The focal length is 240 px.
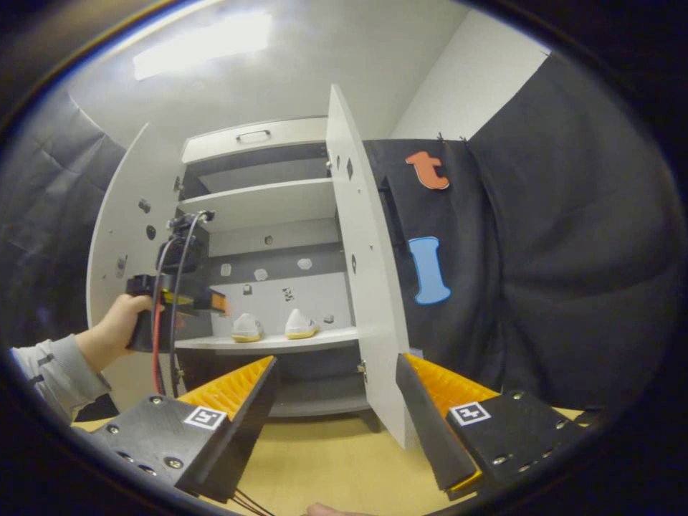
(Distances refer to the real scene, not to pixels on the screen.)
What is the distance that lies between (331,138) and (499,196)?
877 mm

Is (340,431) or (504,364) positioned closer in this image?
(340,431)

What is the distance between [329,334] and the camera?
0.52 metres

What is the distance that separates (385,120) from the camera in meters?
1.85

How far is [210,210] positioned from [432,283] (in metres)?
0.90

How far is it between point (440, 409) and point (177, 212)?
762 millimetres

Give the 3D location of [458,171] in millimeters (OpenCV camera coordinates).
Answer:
(605, -517, 1022)

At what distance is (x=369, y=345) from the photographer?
39.1cm

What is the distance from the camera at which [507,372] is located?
0.82m

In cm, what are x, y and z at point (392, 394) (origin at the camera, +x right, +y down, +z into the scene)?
(7.3, 22.3, 27.2)

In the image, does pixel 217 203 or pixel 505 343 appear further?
pixel 505 343

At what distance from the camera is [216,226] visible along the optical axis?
2.476ft

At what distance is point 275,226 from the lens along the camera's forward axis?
82.9cm

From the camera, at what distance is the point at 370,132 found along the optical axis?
2.02 metres

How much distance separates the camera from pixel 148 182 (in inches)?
14.71

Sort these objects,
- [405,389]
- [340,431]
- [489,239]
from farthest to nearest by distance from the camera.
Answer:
[489,239], [340,431], [405,389]

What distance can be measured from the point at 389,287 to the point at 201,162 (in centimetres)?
73.1

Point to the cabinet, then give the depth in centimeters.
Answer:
(262, 201), 65.9 centimeters

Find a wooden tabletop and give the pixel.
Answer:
(327,466)
